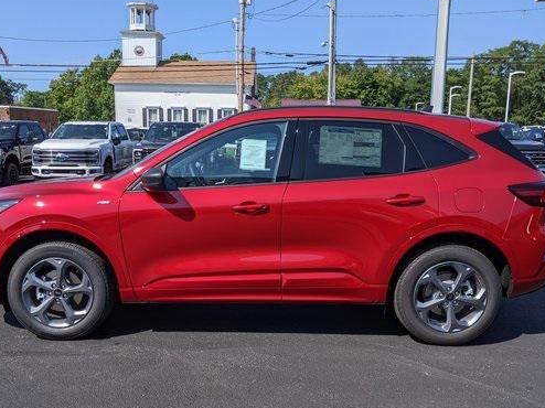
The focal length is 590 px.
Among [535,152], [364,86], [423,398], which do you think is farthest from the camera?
[364,86]

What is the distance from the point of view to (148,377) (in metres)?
3.99

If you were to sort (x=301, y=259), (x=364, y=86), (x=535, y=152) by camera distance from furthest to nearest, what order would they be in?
(x=364, y=86) → (x=535, y=152) → (x=301, y=259)

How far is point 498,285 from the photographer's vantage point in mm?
4605

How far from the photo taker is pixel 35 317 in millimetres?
4580

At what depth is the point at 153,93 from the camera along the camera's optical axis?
63959mm

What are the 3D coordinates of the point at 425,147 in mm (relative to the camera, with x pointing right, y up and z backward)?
(1195, 443, -4657)

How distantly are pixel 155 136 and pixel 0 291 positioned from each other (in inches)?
538

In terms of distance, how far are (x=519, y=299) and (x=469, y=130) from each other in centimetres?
226

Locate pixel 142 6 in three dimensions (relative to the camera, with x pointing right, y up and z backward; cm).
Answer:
(-1414, 2157, -6443)

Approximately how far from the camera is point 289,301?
15.1 ft

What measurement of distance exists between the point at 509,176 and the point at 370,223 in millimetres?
1144

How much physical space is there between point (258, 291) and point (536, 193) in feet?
7.42

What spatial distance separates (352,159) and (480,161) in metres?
0.99

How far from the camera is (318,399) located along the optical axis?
12.2ft

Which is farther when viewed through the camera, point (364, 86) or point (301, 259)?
point (364, 86)

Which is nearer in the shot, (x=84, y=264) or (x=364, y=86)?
(x=84, y=264)

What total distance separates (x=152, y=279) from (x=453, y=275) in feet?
7.75

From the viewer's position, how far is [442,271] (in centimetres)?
465

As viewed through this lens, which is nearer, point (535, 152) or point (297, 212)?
point (297, 212)

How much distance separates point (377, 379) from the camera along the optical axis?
13.2ft

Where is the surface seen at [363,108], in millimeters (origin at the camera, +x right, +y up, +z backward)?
(739, 775, -4834)

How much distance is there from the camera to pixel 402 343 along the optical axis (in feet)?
15.6
